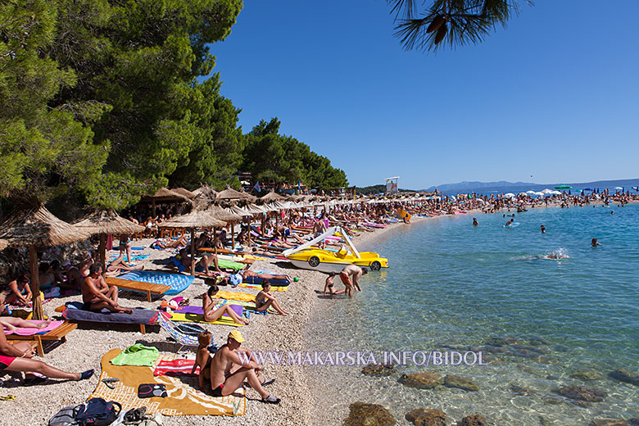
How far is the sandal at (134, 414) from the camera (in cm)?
405.5
